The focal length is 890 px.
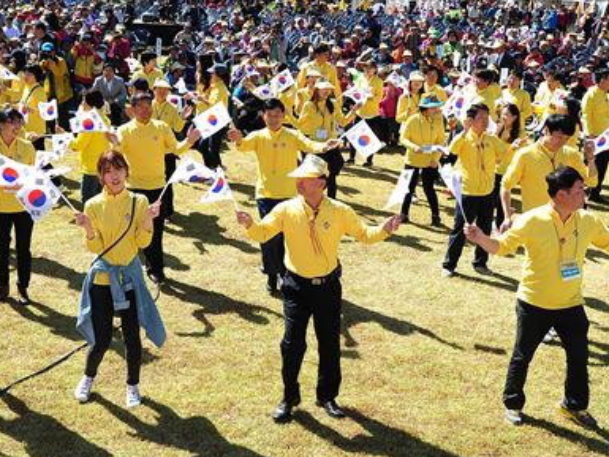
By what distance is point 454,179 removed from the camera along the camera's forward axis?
799 centimetres

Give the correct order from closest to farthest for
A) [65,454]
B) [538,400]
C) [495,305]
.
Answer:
[65,454]
[538,400]
[495,305]

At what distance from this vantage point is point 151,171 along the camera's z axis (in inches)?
359

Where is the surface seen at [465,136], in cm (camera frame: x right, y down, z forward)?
(172, -98, 967)

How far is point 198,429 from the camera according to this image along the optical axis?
6.54 metres

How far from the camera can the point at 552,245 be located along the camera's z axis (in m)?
6.36

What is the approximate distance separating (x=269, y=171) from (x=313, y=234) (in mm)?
2724

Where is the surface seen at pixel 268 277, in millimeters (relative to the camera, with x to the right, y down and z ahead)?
(-400, 538, 9739)

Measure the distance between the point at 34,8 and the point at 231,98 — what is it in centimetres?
1578

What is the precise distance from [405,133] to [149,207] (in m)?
5.61

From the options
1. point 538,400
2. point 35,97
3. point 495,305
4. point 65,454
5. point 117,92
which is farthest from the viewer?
point 117,92

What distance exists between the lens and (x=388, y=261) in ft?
35.7

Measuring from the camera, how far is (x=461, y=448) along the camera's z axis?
6.45 m

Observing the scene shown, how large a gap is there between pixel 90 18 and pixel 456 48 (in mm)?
12516

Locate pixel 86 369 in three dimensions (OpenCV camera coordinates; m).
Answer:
(-1.70, 1.10, 6.82)

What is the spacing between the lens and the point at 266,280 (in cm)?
994

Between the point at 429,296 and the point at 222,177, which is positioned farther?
the point at 429,296

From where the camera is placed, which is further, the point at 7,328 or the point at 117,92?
the point at 117,92

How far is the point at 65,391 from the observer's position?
23.0ft

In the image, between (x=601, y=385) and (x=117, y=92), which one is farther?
(x=117, y=92)

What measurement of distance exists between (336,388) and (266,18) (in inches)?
1165

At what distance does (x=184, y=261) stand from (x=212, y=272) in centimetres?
54

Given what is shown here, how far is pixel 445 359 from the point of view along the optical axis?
26.3ft
